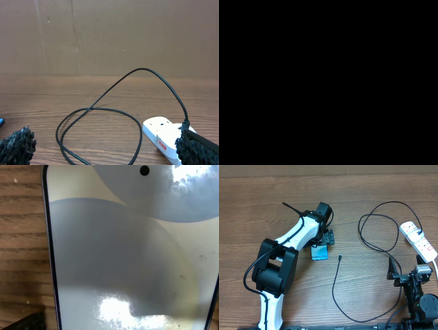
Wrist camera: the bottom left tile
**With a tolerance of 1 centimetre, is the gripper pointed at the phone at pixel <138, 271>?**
nope

